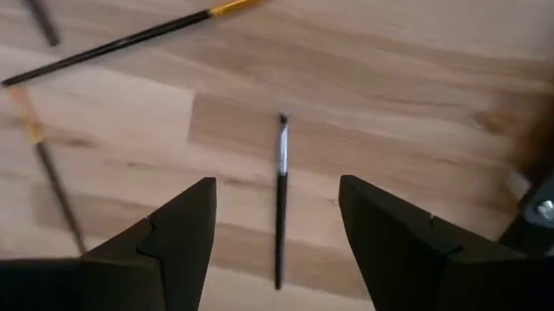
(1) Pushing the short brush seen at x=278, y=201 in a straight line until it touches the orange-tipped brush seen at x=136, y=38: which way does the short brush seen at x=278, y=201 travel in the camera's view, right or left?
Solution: left
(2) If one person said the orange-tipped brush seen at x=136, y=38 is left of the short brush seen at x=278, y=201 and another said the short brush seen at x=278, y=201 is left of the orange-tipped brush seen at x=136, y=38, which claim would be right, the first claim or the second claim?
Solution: the first claim
